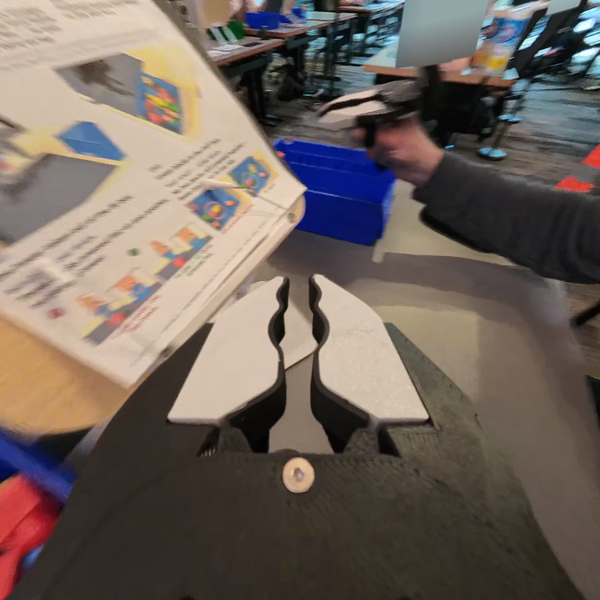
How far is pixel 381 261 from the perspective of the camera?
0.499 meters

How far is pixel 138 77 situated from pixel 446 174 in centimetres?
42.7

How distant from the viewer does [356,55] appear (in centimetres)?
478.1

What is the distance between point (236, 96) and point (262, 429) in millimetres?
344

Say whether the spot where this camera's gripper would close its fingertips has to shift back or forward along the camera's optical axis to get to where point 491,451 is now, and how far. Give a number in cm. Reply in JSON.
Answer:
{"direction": "back", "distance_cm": 8.6}

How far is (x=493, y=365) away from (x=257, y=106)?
3.558 metres

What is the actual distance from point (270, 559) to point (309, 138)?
3.175 m

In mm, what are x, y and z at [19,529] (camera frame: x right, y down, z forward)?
(-232, 190, 209)

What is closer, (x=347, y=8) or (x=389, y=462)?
(x=389, y=462)

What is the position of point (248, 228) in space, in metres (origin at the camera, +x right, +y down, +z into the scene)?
(-0.052, -0.073, 0.257)

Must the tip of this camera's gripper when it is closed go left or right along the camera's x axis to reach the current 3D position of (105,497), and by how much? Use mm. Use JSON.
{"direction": "left", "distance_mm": 38}

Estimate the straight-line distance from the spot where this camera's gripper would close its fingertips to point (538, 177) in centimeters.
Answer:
317.1

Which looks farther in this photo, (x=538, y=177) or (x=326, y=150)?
(x=538, y=177)

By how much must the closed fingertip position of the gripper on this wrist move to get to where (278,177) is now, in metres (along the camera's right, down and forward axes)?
(-0.026, -0.138, 0.162)

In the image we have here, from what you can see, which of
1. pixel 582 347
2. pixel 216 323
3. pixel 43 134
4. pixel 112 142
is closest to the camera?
pixel 216 323

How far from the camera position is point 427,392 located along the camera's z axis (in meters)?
0.069

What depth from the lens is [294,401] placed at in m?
0.334

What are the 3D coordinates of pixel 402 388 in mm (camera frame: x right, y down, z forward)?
(29, 25, 70)

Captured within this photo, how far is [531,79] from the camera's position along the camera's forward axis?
2838mm

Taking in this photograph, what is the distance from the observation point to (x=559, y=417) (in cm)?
32.2

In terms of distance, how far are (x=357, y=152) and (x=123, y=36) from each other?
1.545 feet

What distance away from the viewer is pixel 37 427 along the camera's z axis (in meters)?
0.151

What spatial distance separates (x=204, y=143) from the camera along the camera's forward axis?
0.250 metres

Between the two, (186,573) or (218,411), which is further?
(218,411)

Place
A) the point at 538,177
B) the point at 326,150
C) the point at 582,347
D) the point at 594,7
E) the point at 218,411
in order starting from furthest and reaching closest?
the point at 594,7
the point at 538,177
the point at 582,347
the point at 326,150
the point at 218,411

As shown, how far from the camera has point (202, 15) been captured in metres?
1.863

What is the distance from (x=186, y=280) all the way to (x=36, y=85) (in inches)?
6.39
